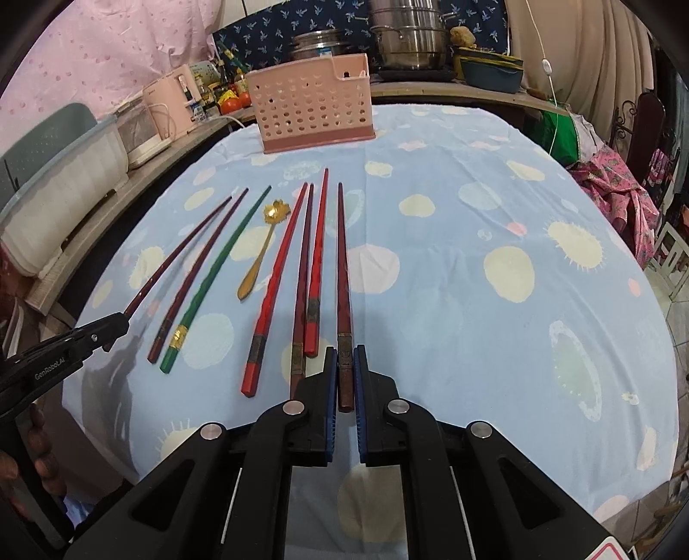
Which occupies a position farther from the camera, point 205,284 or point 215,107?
point 215,107

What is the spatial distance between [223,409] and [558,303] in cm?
23.3

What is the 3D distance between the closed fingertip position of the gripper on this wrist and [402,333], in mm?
42

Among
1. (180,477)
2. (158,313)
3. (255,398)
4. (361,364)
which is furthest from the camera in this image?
(158,313)

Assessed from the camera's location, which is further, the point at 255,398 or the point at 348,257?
the point at 348,257

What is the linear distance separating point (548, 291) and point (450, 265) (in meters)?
0.08

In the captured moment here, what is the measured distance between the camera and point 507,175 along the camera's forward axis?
0.25 metres

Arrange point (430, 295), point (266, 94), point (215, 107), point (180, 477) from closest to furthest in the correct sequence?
point (180, 477), point (430, 295), point (266, 94), point (215, 107)

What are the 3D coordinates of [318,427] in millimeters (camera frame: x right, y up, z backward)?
(-8, -40, -70)

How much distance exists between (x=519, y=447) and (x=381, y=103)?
0.83m

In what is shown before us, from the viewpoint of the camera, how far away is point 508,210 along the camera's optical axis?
0.21 meters

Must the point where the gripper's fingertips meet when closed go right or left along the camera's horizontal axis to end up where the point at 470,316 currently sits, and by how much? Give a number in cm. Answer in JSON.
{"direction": "right", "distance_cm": 7.6}

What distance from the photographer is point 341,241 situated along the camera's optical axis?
0.21 metres

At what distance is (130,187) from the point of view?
0.39m

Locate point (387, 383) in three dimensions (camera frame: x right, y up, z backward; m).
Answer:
(0.015, -0.033, -0.090)

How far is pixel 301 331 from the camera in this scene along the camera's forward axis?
164 mm

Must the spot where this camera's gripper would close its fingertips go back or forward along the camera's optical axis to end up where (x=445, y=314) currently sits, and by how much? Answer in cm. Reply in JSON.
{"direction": "forward", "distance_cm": 2.8}

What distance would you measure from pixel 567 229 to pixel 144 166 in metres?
0.87

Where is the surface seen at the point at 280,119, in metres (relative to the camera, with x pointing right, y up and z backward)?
(-0.102, 0.263, -0.343)

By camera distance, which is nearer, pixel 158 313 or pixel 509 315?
pixel 509 315

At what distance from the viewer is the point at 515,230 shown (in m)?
0.19

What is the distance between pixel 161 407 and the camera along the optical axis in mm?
140

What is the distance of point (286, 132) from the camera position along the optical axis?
1.181 feet

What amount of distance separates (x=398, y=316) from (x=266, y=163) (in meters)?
0.31

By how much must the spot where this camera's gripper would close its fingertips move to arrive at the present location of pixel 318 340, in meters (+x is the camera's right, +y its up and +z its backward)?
(-0.018, 0.006, -0.029)

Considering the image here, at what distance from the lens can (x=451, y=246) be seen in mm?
192

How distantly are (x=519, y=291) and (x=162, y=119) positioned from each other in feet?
3.21
